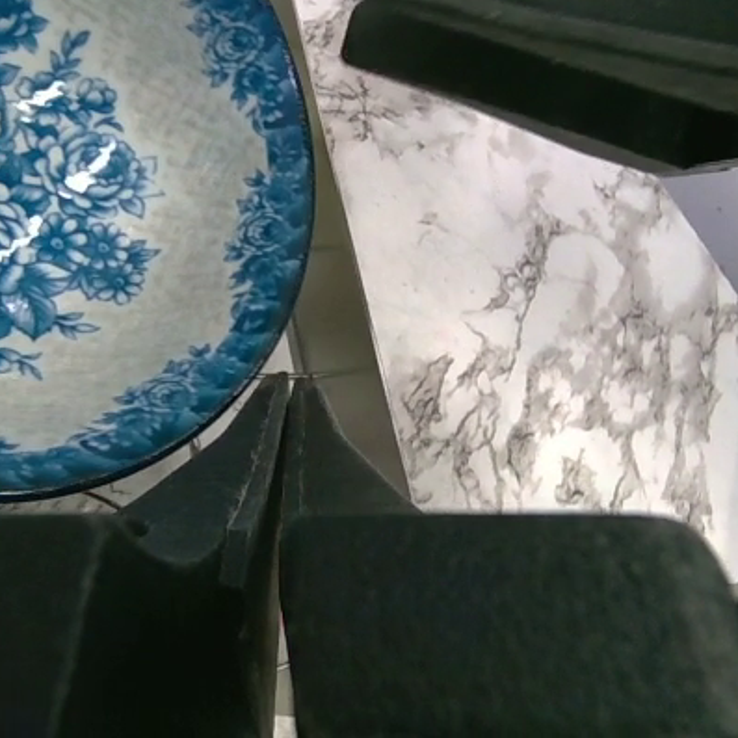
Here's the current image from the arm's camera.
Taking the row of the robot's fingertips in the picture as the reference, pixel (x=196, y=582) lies below it.
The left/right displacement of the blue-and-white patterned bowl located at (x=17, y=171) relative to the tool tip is 5.9 centimeters left.
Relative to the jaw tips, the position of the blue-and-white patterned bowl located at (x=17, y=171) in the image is higher.
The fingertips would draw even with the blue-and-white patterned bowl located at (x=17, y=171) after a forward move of 3.9 centimeters.
